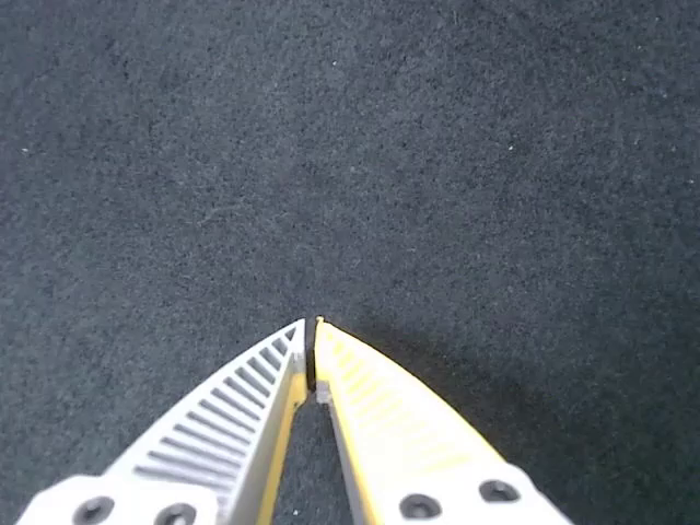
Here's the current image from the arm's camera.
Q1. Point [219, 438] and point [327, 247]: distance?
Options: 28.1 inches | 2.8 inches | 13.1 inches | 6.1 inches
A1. 2.8 inches

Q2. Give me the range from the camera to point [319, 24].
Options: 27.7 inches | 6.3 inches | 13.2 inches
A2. 6.3 inches

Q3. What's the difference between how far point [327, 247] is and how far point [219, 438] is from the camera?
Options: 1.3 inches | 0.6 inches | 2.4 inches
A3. 2.4 inches

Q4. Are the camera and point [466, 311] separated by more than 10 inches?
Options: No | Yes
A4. No

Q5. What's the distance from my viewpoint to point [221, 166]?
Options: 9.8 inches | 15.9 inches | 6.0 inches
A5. 6.0 inches

